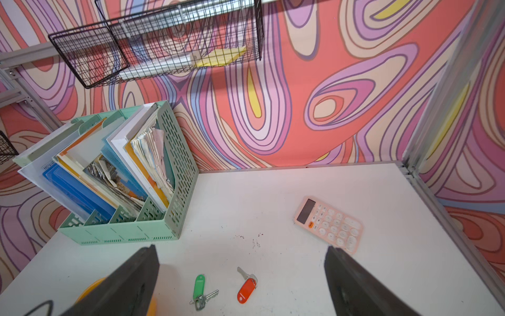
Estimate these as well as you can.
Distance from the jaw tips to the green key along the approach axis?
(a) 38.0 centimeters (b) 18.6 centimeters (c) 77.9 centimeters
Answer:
b
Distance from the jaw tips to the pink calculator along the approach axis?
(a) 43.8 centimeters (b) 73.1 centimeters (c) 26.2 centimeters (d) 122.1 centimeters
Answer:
c
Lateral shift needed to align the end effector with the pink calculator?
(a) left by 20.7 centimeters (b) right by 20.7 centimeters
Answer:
b
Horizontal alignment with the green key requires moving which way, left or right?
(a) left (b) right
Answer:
a
